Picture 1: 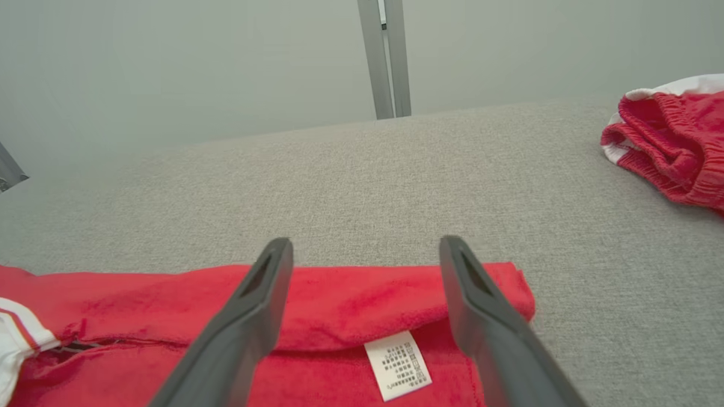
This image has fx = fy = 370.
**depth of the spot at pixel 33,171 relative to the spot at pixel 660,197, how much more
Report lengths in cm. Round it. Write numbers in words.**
Sixty-eight centimetres

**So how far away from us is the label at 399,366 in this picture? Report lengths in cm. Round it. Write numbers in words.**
Nineteen centimetres

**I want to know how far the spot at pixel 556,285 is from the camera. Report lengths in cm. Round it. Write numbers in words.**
Twenty-two centimetres

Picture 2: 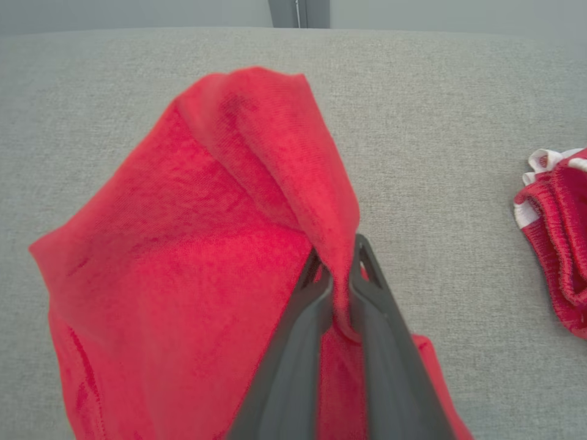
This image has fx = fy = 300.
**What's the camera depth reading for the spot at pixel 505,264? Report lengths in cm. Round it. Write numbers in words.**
Nineteen centimetres

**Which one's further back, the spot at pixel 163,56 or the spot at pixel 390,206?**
The spot at pixel 163,56

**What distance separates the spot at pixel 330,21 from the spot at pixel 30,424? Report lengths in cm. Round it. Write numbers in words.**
Sixty-five centimetres

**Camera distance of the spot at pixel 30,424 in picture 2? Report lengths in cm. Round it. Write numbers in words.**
Nineteen centimetres

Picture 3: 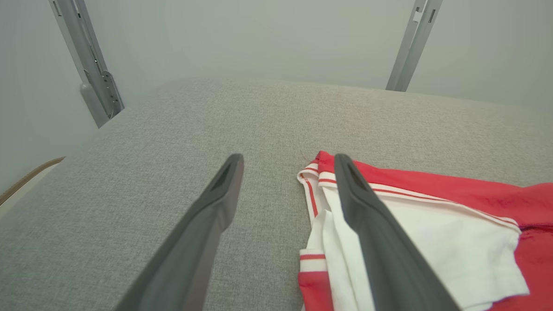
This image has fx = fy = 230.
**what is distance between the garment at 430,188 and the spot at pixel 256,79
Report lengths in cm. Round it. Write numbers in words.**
Thirty-six centimetres

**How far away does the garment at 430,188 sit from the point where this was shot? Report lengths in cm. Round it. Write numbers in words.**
Twenty-two centimetres

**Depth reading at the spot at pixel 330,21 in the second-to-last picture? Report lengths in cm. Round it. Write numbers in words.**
Fifty-five centimetres

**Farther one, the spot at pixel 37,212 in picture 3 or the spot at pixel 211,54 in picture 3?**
The spot at pixel 211,54 in picture 3

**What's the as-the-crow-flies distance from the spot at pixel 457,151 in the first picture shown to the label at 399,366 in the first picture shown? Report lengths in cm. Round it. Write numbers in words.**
Twenty-three centimetres

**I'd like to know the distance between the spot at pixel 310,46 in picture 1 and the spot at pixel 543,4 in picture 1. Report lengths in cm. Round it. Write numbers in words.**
Forty-two centimetres

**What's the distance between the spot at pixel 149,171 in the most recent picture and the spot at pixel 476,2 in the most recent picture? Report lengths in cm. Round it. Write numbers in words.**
Eighty-eight centimetres

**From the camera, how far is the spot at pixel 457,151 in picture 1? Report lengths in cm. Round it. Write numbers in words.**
Thirty-six centimetres

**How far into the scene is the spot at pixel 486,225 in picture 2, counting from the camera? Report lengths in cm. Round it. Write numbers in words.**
Twenty centimetres

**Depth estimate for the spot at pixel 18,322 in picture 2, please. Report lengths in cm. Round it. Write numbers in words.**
Twenty-one centimetres

